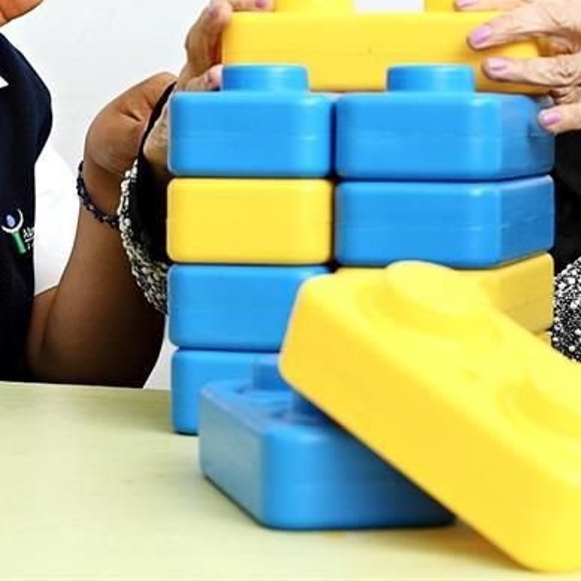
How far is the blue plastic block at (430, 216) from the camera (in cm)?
95.2
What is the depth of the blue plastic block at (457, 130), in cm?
94.8
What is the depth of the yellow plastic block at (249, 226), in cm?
97.6
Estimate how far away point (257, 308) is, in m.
0.99
